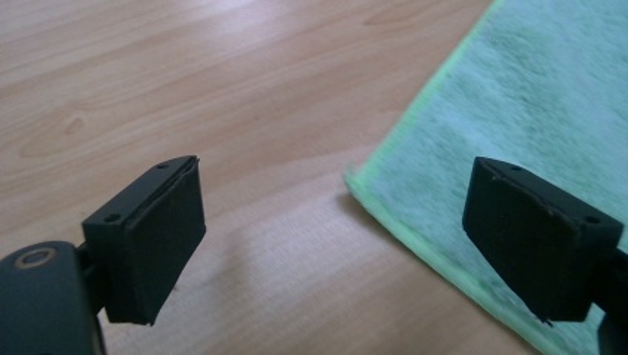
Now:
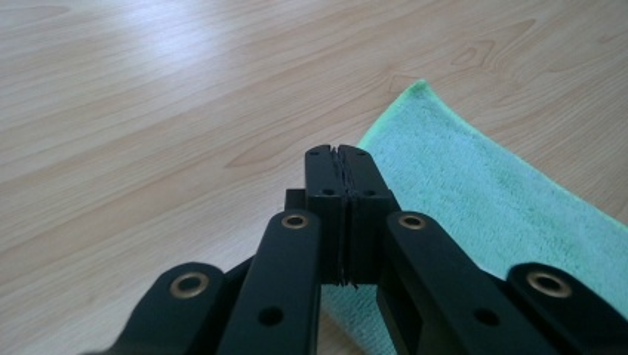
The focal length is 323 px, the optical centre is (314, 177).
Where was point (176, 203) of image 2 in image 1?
[323, 51]
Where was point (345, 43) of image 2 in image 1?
out of view
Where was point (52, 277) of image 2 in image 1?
[224, 100]
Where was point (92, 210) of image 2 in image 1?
[249, 53]
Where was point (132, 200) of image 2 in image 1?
[283, 46]
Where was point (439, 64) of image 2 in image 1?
out of view
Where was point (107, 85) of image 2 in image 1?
out of view
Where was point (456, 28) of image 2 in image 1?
out of view
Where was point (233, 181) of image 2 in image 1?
[373, 35]
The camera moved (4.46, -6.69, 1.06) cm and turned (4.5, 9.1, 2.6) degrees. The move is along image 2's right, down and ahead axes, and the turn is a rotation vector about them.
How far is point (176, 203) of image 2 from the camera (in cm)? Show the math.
Same point in image 1: (323, 51)
Lens distortion: small
With the camera's turn undone = (323, 51) rotated by (-4.5, -9.1, -2.6) degrees = (267, 79)
Parallax in y = 79 − 203 = -124 px
Pixels from centre = 79 − 177 = -98 px
Depth = (focal length × move down − pixels from centre × move ahead) ÷ parallax = (323 × (-6.69) − (-98) × 1.06) ÷ (-124) = (-2160.87 − (-103.88)) ÷ (-124) = -2056.99 ÷ (-124) = 16.6 cm
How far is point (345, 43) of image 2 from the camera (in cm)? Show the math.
Same point in image 1: out of view, so can't triangulate
Estimated depth ≈ 24.6 cm
